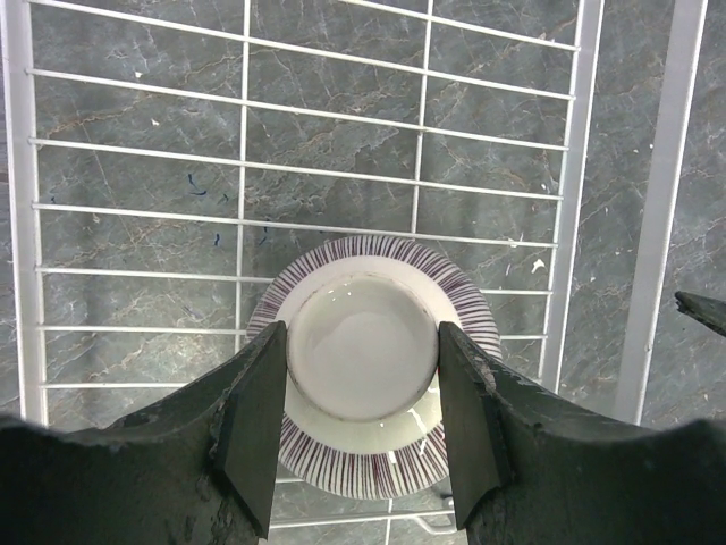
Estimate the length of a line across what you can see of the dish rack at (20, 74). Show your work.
Actual span ≈ 25.8 cm
Edges: (11, 212), (579, 212)
Span in pixels = 579 - 11 = 568 px
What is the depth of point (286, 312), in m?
0.155
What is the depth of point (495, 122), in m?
0.274
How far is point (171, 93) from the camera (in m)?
0.227
